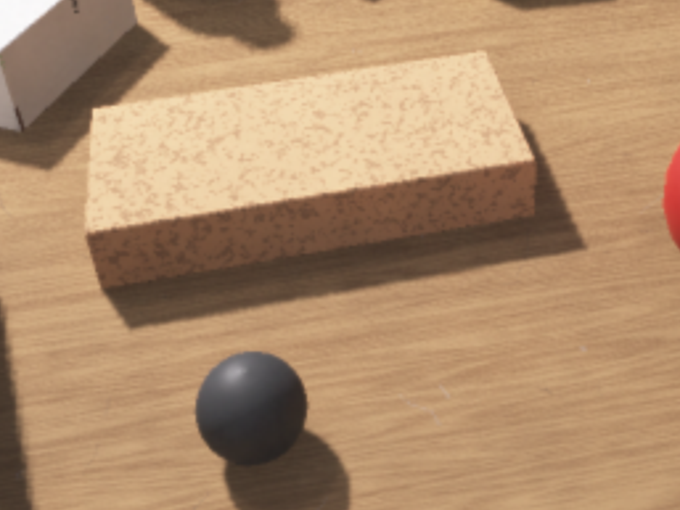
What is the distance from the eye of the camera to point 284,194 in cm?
49.3

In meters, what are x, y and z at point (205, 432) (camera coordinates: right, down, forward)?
(-0.046, 0.060, 0.416)

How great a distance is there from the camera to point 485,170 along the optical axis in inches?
19.45

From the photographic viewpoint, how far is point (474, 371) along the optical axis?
0.454m

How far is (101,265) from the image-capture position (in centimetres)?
50.0

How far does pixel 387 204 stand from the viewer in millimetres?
499

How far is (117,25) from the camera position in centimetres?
65.4

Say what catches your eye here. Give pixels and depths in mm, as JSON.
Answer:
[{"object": "ball", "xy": [252, 408], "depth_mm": 407}]

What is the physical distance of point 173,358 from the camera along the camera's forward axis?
47.6 cm

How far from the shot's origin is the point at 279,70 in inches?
24.49
